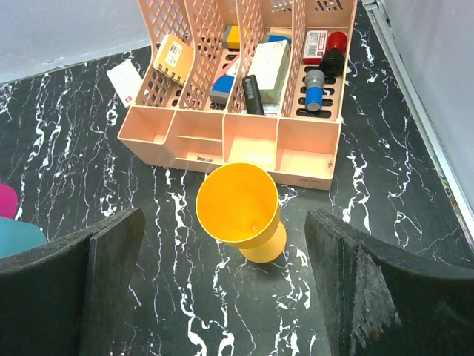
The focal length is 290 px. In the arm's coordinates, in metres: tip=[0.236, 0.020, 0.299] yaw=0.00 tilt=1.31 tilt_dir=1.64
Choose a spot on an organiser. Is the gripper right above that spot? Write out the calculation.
Organiser: pixel (173, 127)
Spot straight below the gripper: (275, 274)
Offset right in the image ≈ -0.134 m
Offset up in the image ≈ 0.208 m
Image right, in the arm's axes = (cos(yaw), sin(yaw)) = (cos(0.00), sin(0.00)) = (1.000, 0.000)
Image up, in the arm's axes = (-sin(yaw), cos(yaw)) = (0.000, 1.000)
Move = offset right · image right + offset up · image up = -0.134 · (1.000, 0.000) + 0.208 · (0.000, 1.000) = (-0.134, 0.208) m
Goal = tip + move = (0.236, 0.020) + (-0.134, 0.208) = (0.102, 0.228) m
Distance to move = √((-0.134)² + 0.208²) = 0.247 m
Lined up (within 0.02 m)? 0.247 ≥ 0.02, so no
